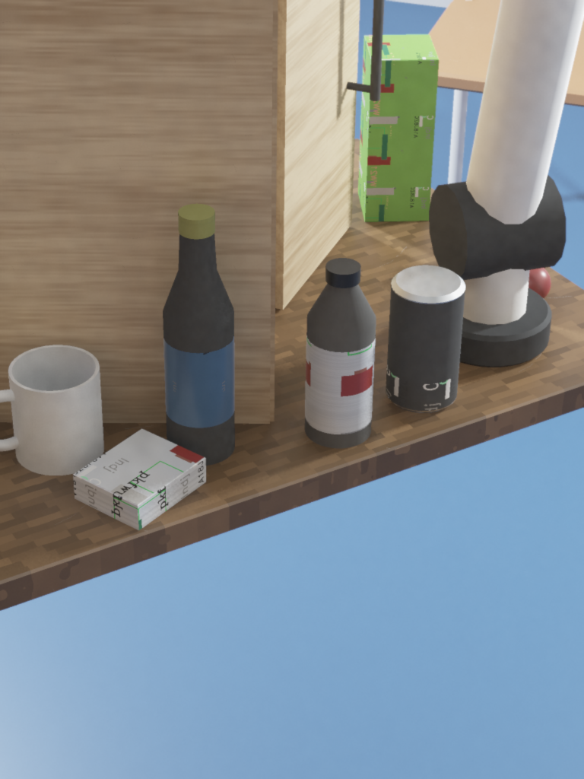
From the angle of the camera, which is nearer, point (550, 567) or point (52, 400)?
point (52, 400)

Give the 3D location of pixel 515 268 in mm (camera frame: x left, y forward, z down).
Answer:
(-210, 1590, -114)

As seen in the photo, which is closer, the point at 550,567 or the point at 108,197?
the point at 108,197

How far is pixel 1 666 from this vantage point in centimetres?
238.7

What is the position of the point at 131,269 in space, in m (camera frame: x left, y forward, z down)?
(0.137, 1.448, -0.102)

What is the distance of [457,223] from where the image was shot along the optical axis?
1562 millimetres

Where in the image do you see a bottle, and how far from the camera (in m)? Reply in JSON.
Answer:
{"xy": [340, 360], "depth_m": 1.453}

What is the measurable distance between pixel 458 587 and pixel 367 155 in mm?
919

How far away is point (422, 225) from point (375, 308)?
0.193 metres

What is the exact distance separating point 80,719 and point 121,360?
3.088ft

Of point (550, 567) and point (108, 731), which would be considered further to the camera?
point (550, 567)

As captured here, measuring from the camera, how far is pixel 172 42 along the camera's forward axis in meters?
1.338

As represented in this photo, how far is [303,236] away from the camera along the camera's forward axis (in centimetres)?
171.3

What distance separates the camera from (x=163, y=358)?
4.908ft

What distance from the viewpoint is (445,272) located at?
1.524 meters

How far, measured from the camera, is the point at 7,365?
1498mm

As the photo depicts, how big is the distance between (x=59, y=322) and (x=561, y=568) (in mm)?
1313

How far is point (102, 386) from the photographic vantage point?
1.511m
